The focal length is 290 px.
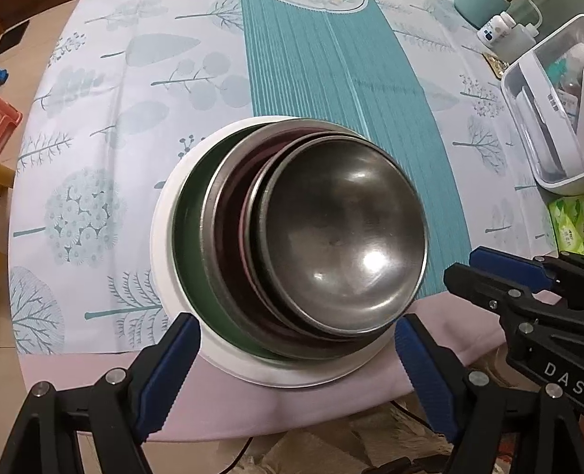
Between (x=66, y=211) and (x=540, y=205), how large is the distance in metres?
0.64

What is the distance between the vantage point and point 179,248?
0.18 metres

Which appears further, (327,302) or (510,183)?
(510,183)

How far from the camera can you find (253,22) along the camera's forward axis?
0.29 meters

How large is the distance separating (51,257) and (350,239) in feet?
0.80

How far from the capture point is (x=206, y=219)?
149 millimetres

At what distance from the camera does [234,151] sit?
0.513ft

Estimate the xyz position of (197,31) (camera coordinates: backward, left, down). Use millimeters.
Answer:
(-268, 111, -243)

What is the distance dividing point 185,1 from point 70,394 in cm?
42.6

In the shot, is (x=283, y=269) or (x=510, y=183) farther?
(x=510, y=183)

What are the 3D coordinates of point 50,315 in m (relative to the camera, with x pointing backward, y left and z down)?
(-0.180, 0.208, 0.067)

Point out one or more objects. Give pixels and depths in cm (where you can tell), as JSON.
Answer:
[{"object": "white plate", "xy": [168, 242]}, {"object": "steel bowl", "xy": [343, 247], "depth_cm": 16.4}, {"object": "green tissue pack", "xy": [571, 228]}, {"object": "teal container", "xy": [481, 5]}, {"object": "clear plastic box", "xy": [580, 105]}]

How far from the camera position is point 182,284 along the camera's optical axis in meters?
0.18

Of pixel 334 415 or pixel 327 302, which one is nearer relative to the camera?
pixel 327 302

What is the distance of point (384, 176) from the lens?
0.17 meters

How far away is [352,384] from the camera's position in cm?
23.3

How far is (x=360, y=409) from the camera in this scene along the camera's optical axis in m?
0.23

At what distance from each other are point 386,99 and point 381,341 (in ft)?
0.87
